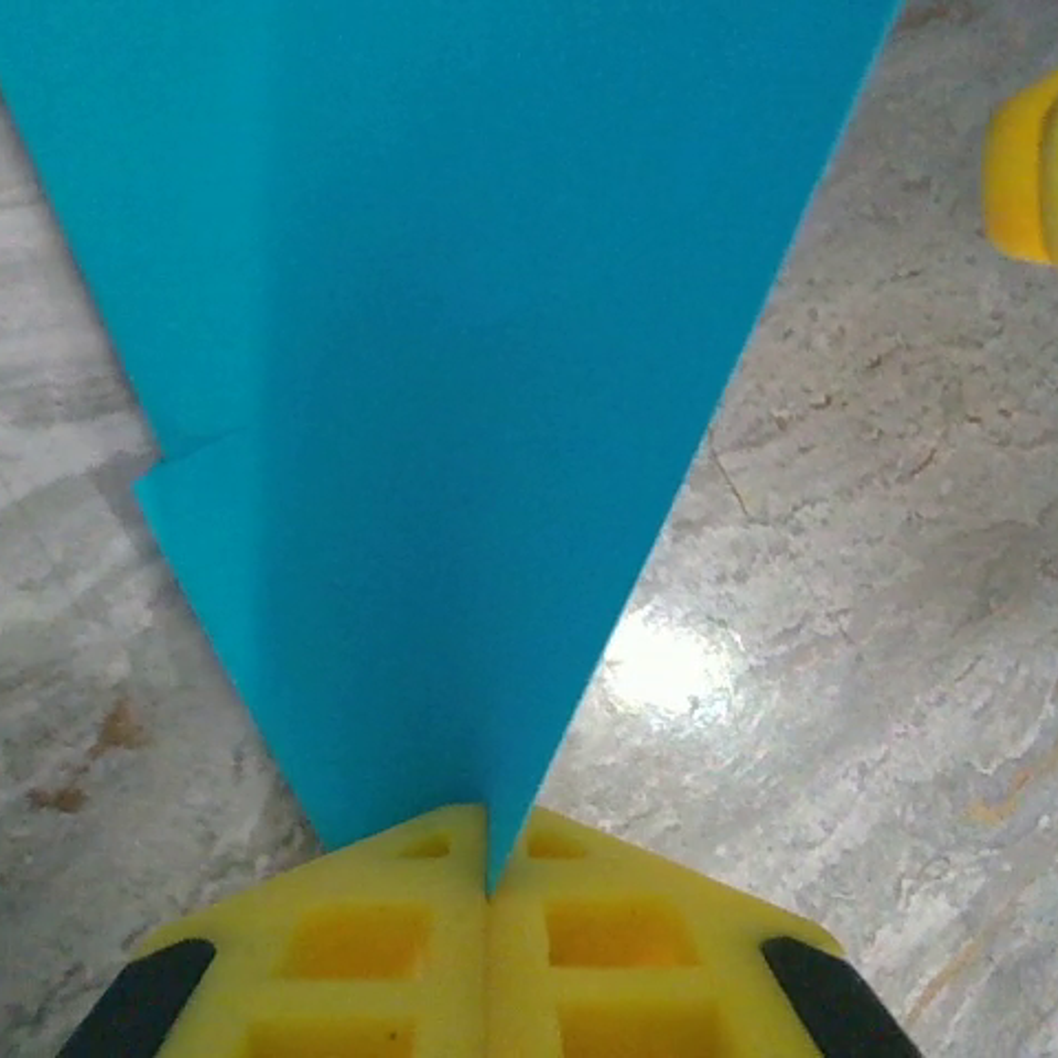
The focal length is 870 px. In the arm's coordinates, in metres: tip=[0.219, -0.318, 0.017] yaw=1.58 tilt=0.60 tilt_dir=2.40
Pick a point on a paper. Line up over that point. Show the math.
Paper: pixel (417, 331)
Where the gripper would land: (473, 847)
Error right in the picture: about -0.011 m
Error up in the picture: about 0.054 m
Picture right, in the arm's axes = (cos(yaw), sin(yaw)) = (cos(1.58), sin(1.58)) = (-0.009, 1.000)
Picture up, in the arm's axes = (-sin(yaw), cos(yaw)) = (-1.000, -0.009)
Move = error right * picture right + error up * picture up = -0.011 * (-0.009, 1.000) + 0.054 * (-1.000, -0.009) = (-0.054, -0.011) m
Goal = tip + move = (0.219, -0.318) + (-0.054, -0.011) = (0.165, -0.329) m
Length of the move = sqrt((-0.054)^2 + (-0.011)^2) = 0.055 m
Lined up before the move (within 0.02 m)? 0.055 >= 0.02, so no
